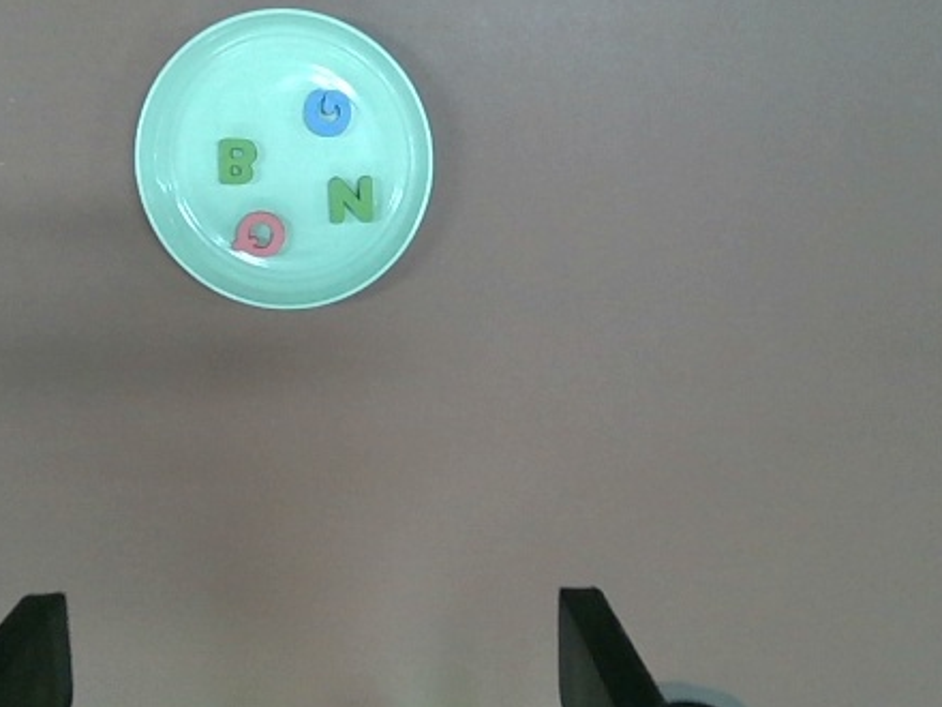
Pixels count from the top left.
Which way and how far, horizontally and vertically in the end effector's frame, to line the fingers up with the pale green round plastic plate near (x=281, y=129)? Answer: left 45 millimeters / up 131 millimeters
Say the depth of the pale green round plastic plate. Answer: 569 millimeters
